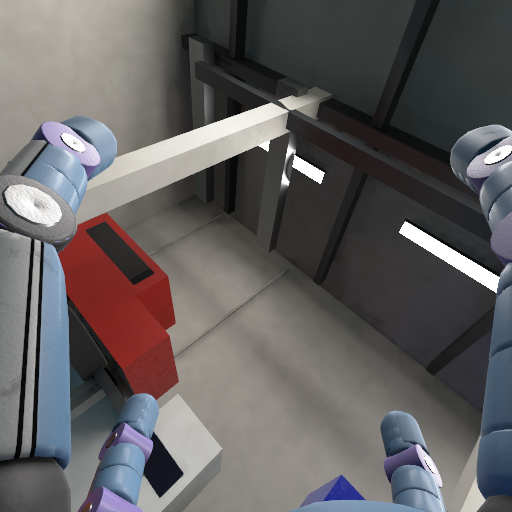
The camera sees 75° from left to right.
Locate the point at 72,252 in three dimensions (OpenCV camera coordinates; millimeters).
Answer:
(-1587, -30, 2871)

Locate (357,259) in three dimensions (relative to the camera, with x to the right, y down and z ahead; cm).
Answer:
(147.4, 5.1, 482.1)

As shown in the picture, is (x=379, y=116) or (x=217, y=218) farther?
(x=217, y=218)

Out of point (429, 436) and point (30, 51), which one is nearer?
point (30, 51)

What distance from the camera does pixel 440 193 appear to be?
2660 mm

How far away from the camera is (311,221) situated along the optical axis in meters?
5.124

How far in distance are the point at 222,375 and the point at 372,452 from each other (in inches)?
82.83

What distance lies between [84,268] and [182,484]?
180.7 centimetres

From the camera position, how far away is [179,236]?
244.60 inches

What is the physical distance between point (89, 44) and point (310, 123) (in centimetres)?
300.5

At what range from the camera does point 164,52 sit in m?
4.795

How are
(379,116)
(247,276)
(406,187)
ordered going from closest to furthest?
(406,187), (379,116), (247,276)

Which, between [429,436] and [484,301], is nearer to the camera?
[484,301]

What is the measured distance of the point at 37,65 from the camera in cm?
382.6

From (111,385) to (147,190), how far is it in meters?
1.448

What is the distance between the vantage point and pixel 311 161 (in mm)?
4548

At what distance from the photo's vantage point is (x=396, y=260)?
14.223 ft

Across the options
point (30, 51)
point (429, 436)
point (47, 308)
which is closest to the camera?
point (47, 308)

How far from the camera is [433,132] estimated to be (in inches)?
128.73

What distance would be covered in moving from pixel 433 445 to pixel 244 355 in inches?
105.07

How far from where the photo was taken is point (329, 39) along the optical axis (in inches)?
140.10

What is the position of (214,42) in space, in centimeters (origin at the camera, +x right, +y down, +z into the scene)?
(-58.1, -298.9, 464.9)

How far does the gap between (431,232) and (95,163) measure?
166.41 inches
